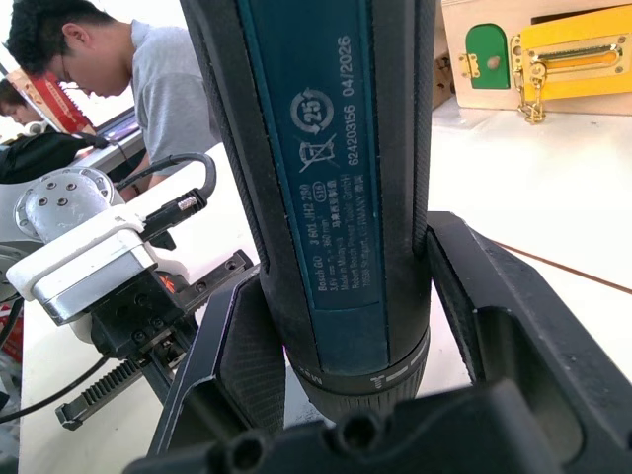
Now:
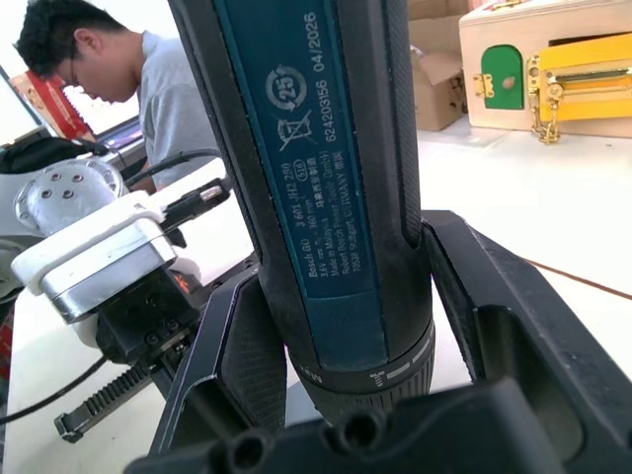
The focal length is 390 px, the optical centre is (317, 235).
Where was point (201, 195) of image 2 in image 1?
[179, 205]
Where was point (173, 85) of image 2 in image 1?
[163, 75]
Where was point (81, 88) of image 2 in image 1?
[74, 84]
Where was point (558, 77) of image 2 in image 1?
[541, 56]
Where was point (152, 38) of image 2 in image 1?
[141, 27]
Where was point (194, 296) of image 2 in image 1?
[178, 296]
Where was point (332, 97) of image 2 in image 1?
moved
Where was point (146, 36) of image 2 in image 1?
[135, 25]
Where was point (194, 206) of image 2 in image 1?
[172, 216]
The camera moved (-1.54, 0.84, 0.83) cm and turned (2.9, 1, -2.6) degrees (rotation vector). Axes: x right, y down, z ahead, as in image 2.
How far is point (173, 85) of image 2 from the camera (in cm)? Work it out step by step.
In image 1: (163, 75)
Lens distortion: small
Without the rotation = (163, 75) rotated by (-2.9, -1, 2.6) degrees = (165, 90)
Disparity in x = 165 - 173 = -8 px, too small to triangulate
Depth ≈ 83.7 cm
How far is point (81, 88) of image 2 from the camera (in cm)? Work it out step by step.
In image 1: (74, 84)
Lens distortion: small
Without the rotation = (74, 84) rotated by (-2.9, -1, 2.6) degrees = (76, 94)
Disparity in y = 94 - 88 = 6 px, too small to triangulate
Depth ≈ 87.4 cm
